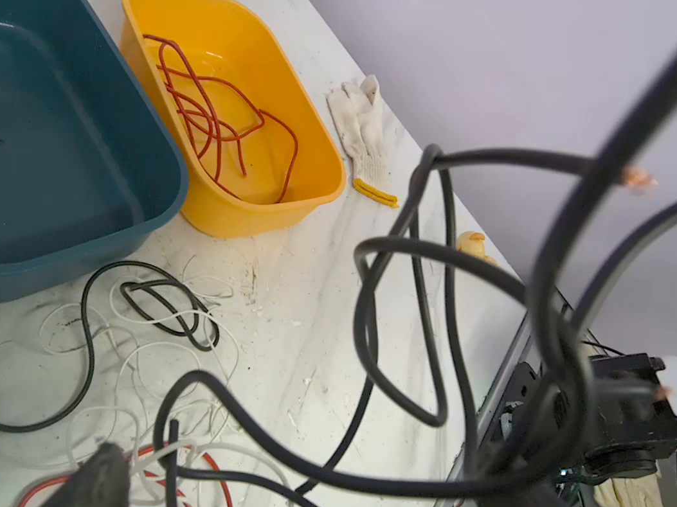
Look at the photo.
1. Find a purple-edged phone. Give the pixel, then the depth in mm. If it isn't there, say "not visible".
not visible
2. aim check on the yellow bin located at (305, 205), tolerance 30 mm
Write 1 for yes and 0 for no. If it isn't there, say "not visible".
0
